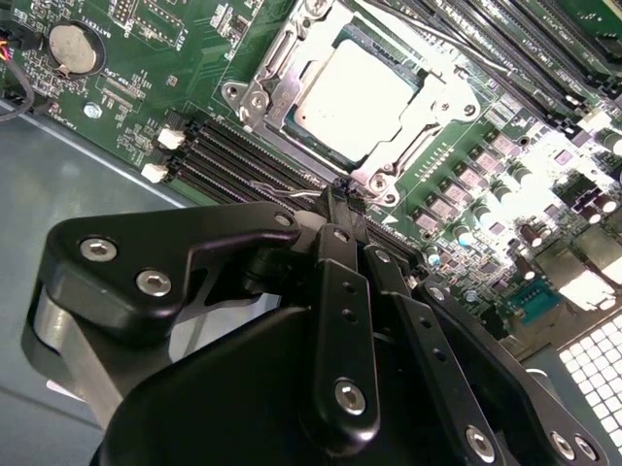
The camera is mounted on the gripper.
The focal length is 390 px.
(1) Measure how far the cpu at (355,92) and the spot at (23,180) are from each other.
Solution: Roughly 15.2 centimeters.
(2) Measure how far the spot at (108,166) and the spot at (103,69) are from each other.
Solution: Roughly 4.6 centimeters.
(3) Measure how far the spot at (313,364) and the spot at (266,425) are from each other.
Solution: Roughly 1.3 centimeters.
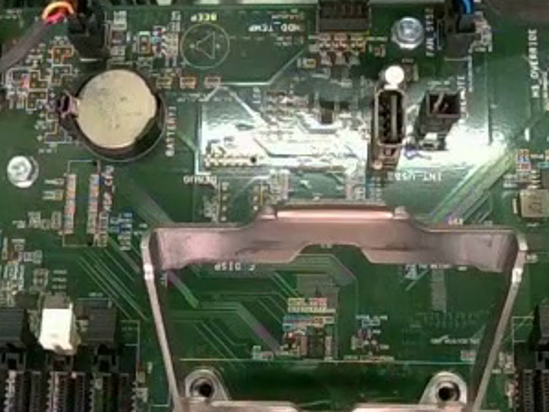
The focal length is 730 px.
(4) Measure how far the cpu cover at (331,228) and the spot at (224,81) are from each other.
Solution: Roughly 8.3 centimeters.
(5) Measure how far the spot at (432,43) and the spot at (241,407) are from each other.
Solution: Roughly 10.0 centimeters.
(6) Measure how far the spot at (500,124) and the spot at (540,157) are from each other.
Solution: Roughly 1.3 centimeters.
